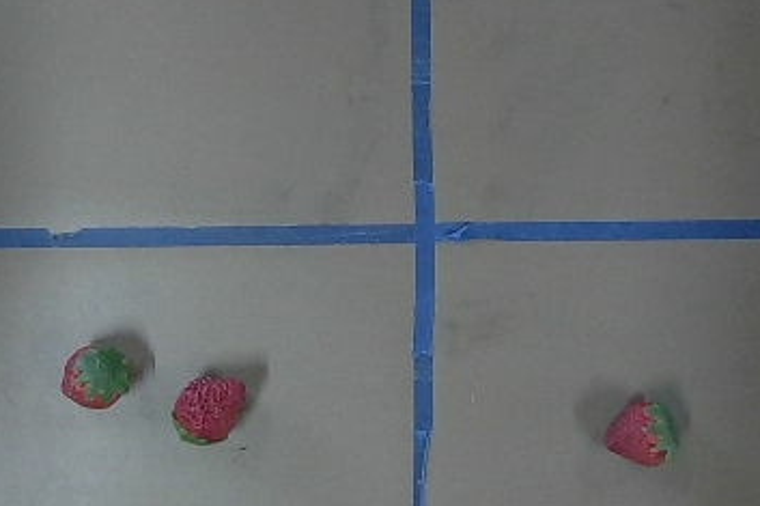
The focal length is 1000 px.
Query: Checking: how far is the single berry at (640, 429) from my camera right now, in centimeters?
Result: 49.2 centimeters.
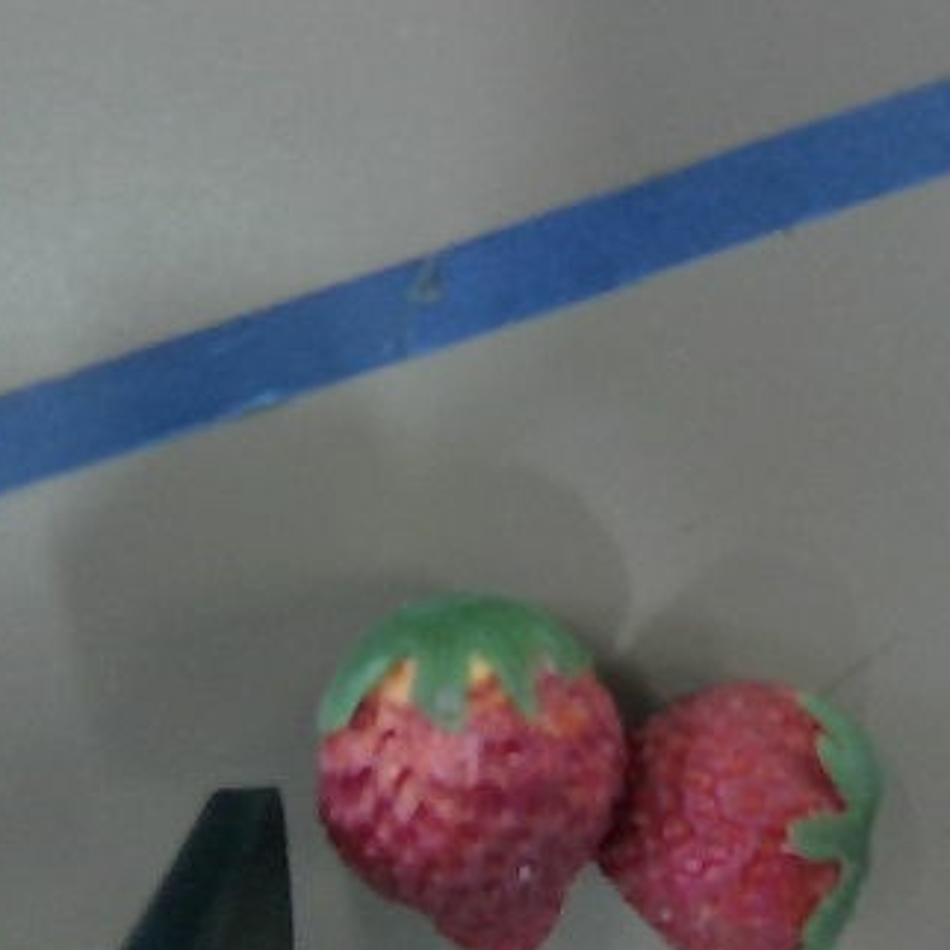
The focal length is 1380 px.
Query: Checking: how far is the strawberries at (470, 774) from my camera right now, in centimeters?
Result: 13.4 centimeters.
